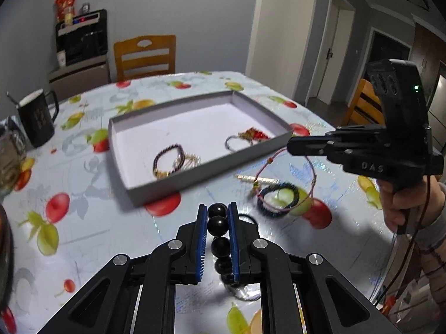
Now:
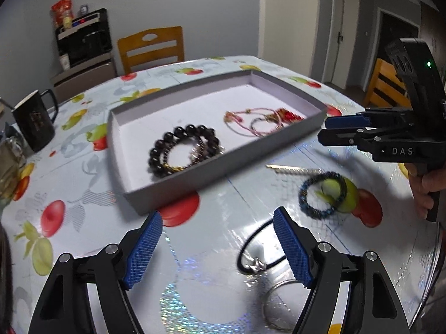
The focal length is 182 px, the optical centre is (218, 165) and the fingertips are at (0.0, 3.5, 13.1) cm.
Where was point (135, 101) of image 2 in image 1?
[131, 113]
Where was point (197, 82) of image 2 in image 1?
[185, 100]
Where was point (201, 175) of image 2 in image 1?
[182, 179]
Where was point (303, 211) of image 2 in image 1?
[259, 211]
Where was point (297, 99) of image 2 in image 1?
[269, 120]
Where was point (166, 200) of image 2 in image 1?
[155, 197]
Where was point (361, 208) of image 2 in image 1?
[311, 212]
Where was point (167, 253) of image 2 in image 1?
[155, 236]
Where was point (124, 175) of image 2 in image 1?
[123, 175]
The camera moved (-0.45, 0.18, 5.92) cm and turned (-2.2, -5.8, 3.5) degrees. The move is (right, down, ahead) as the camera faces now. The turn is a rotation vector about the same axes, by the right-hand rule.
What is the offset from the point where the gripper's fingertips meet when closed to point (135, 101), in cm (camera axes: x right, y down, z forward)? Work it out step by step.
In image 1: (131, 113)
Lens distortion: too large to triangulate
Estimated depth ≈ 26.2 cm
Right of the camera ≈ -13.7 cm
Down from the camera ≈ -10.5 cm
From the fingertips = (right, down, depth) − fingertips = (-13.7, -10.5, 26.2) − (0.0, 3.5, 13.1) = (-13.7, -14.0, 13.1) cm
If I closed now, would that point be between the fingertips? no
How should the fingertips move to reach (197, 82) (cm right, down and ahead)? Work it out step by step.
In image 1: (185, 100)
Lens distortion: too large to triangulate
Estimated depth ≈ 30.4 cm
Right of the camera ≈ -3.9 cm
Down from the camera ≈ -15.1 cm
From the fingertips = (right, down, depth) − fingertips = (-3.9, -15.1, 30.4) − (0.0, 3.5, 13.1) = (-3.9, -18.6, 17.3) cm
If I closed now, would that point be between the fingertips? no
